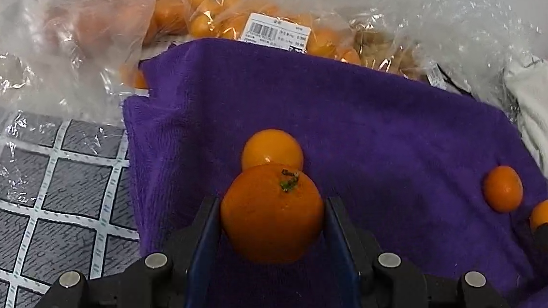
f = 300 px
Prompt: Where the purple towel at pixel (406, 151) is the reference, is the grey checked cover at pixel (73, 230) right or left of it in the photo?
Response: left

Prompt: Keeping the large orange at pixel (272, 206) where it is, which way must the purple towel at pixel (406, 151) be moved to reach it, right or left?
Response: left

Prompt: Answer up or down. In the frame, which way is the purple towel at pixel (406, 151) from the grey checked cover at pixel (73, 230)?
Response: up

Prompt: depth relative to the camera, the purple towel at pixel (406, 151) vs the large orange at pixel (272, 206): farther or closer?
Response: farther

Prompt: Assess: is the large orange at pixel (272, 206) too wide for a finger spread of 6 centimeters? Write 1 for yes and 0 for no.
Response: 0

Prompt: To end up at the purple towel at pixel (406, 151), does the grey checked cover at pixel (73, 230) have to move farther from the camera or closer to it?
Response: farther

